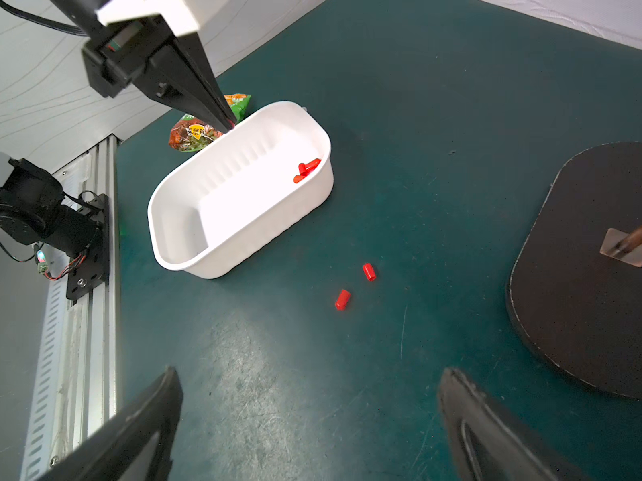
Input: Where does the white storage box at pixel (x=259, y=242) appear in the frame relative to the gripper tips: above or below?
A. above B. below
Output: A. above
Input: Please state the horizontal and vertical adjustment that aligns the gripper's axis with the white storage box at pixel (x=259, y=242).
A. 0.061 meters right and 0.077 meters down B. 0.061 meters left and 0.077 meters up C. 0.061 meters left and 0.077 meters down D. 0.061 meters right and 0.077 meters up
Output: C. 0.061 meters left and 0.077 meters down
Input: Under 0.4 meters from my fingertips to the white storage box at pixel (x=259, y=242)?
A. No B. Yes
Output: B. Yes
